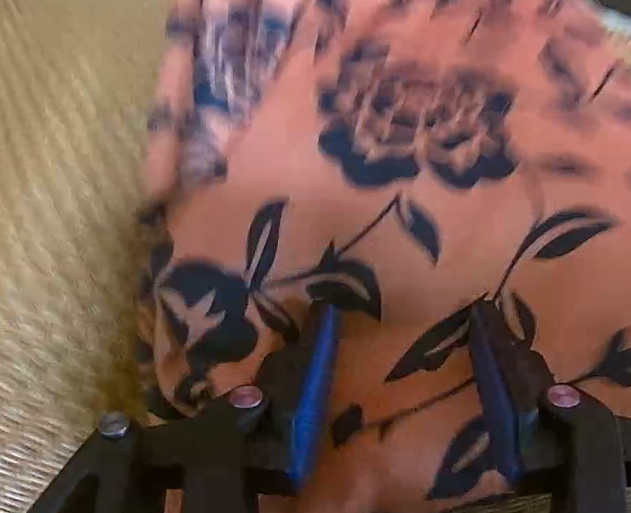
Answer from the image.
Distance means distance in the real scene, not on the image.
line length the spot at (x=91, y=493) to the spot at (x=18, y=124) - 22.0 cm
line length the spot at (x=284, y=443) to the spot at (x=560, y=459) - 4.8 cm
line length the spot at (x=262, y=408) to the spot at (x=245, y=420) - 0.4 cm
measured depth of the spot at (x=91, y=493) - 6.3 cm
